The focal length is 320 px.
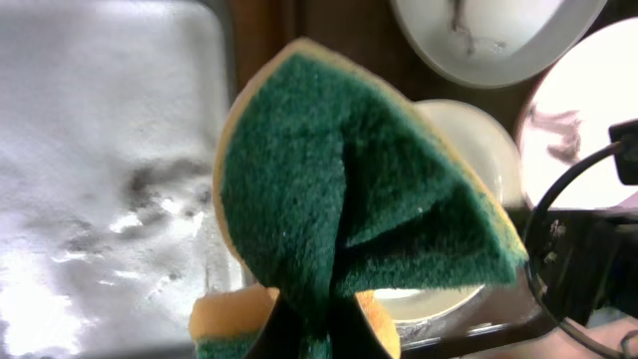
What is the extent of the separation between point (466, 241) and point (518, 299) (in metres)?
0.326

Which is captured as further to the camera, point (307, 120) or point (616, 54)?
point (616, 54)

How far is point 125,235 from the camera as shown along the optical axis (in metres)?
0.218

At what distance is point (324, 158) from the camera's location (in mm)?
81

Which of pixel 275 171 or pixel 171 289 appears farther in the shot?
pixel 171 289

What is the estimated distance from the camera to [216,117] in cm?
21.4

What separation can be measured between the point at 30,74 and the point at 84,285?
0.451 feet

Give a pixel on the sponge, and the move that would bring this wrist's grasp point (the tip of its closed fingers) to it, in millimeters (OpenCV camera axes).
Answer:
[298,180], offset (-5, -33, -14)

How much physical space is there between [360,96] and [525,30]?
0.841 ft

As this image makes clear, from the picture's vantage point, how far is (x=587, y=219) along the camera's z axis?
0.661 feet

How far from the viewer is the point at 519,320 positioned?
1.122 feet

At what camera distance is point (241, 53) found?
0.214 metres

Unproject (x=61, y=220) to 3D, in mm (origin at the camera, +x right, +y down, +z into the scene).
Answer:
(-167, 26, 206)

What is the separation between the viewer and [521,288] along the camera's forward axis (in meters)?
0.330

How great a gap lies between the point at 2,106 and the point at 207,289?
16.8 cm

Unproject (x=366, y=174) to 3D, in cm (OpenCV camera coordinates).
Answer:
(1.1, -0.2, 8.1)

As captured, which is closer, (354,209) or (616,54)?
(354,209)

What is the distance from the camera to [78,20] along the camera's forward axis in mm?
185
